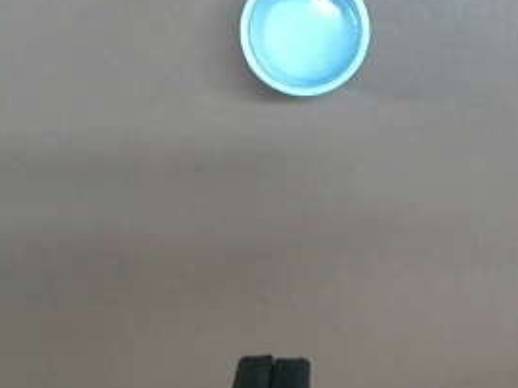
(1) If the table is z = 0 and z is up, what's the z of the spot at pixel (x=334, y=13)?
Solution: 0.034 m
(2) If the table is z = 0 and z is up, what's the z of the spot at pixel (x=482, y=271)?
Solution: 0.000 m
